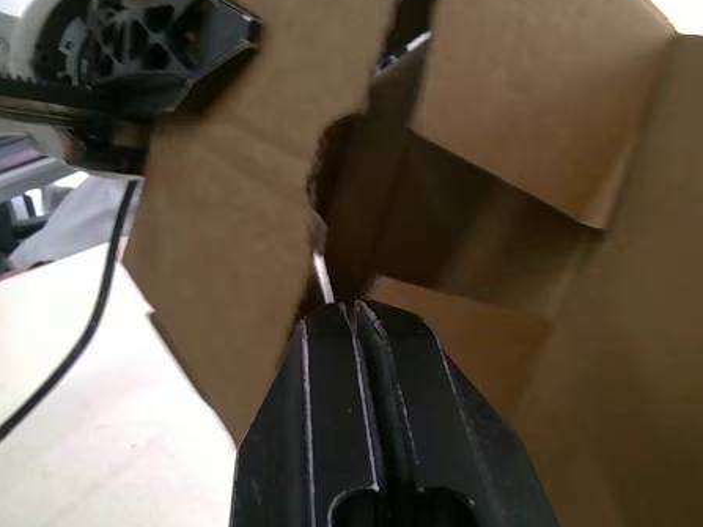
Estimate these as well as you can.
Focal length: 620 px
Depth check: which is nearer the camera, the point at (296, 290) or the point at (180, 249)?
The point at (296, 290)
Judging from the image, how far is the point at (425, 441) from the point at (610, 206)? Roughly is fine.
75 millimeters
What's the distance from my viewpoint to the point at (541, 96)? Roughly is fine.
104 millimeters
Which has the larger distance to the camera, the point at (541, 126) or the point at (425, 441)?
The point at (541, 126)
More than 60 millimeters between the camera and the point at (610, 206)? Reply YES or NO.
YES
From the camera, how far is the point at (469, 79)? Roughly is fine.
100 millimeters
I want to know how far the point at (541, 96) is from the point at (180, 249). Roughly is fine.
80 millimeters
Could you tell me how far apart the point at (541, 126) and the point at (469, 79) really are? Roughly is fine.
15 millimeters
